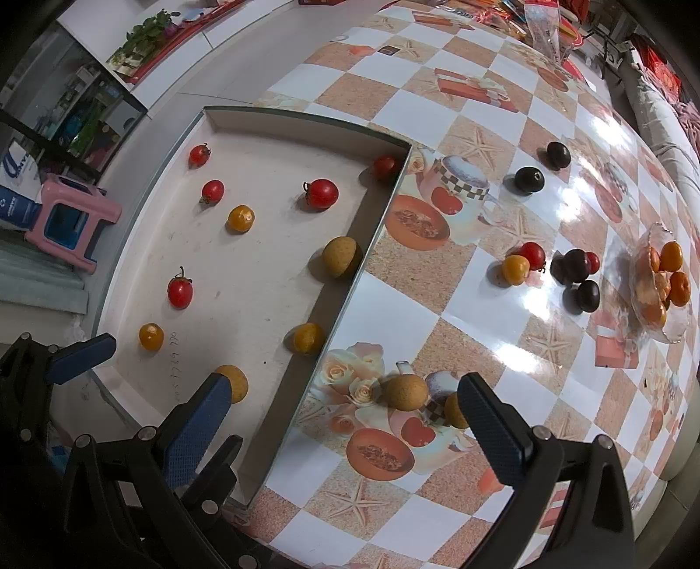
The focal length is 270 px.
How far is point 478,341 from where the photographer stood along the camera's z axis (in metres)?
0.175

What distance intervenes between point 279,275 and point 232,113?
0.165m

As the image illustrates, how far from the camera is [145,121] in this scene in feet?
3.105

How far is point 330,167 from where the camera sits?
0.200 meters

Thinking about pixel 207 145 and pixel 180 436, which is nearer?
pixel 180 436

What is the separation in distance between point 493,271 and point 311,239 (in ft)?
0.455

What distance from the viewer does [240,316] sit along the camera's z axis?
0.621ft

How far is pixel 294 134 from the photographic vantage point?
0.200 metres

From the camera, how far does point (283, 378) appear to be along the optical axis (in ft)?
0.595

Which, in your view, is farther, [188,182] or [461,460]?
[188,182]

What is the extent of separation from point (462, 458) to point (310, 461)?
0.378 ft

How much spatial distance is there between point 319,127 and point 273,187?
62 millimetres

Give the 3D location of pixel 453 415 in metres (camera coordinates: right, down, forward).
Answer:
(0.072, 0.075, 0.155)

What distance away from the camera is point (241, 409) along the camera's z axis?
181mm

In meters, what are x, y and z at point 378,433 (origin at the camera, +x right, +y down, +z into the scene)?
(0.025, 0.095, 0.175)

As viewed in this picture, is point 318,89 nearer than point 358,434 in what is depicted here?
No

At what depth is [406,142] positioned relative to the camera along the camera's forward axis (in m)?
0.162

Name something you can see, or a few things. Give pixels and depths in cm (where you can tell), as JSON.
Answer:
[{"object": "brown longan", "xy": [455, 412]}, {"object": "checkered tablecloth", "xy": [438, 110], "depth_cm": 20.1}]
